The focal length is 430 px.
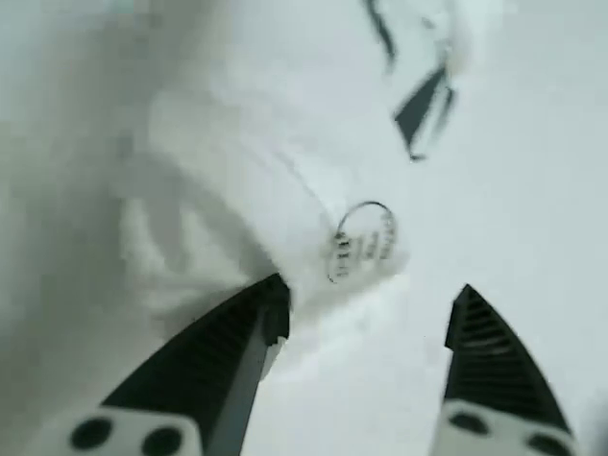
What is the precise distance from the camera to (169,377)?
90 mm

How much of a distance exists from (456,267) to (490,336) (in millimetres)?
106

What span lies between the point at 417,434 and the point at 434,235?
0.284 ft

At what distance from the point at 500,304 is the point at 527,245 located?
1.40 inches

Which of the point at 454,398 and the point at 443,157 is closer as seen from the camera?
the point at 454,398

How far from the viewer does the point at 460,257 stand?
20.4 cm

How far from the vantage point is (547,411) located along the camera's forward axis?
79mm

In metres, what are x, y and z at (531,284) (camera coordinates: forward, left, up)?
(0.210, -0.111, -0.028)

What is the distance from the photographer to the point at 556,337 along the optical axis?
206mm

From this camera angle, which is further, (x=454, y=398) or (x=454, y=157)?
(x=454, y=157)

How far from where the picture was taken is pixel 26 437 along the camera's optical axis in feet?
0.47

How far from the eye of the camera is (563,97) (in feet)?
0.80

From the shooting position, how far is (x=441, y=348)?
0.624 feet

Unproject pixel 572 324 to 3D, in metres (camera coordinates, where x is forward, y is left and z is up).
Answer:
(0.211, -0.132, -0.047)

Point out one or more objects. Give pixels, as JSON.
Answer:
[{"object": "cloth", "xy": [216, 190]}]

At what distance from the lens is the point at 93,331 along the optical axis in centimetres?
15.5

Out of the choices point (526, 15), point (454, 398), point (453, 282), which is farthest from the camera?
point (526, 15)

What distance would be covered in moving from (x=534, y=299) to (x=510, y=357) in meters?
0.13
